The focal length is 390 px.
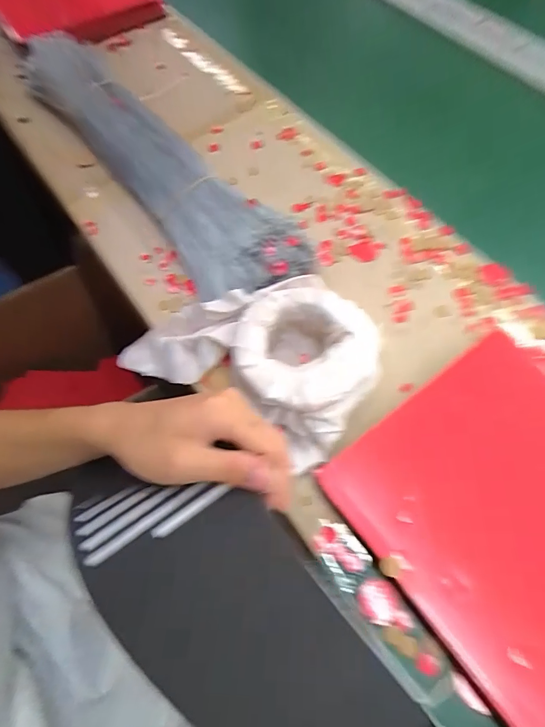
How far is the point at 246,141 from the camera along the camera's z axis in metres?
0.537

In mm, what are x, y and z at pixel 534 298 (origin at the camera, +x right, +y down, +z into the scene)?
(274, -68, 410)

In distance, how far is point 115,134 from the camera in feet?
1.611

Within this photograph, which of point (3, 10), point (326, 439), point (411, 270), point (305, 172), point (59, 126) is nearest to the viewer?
point (326, 439)

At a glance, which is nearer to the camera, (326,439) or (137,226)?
(326,439)

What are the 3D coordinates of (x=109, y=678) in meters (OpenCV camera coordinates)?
(-0.146, 0.283, 0.351)

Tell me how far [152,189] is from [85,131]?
15.4 centimetres

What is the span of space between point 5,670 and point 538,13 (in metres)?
1.436

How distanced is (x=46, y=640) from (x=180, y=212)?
43.4cm

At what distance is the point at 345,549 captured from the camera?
1.060 feet

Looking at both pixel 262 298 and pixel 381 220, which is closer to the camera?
pixel 262 298

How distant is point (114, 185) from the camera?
0.507m

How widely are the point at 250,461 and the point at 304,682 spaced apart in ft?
0.482

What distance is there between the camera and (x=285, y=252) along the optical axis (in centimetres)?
40.6

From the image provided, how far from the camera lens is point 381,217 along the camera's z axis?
0.467 meters

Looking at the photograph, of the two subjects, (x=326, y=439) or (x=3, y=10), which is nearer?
(x=326, y=439)

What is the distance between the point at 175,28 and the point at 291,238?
0.570 m

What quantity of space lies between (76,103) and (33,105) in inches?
4.63

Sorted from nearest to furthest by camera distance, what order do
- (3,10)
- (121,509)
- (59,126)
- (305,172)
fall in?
(121,509), (305,172), (59,126), (3,10)

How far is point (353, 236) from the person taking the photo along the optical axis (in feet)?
1.525

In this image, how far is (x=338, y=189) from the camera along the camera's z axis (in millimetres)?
487

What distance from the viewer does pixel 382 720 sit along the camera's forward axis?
236mm

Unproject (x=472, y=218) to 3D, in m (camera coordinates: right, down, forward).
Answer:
(0.574, -0.414, 1.121)
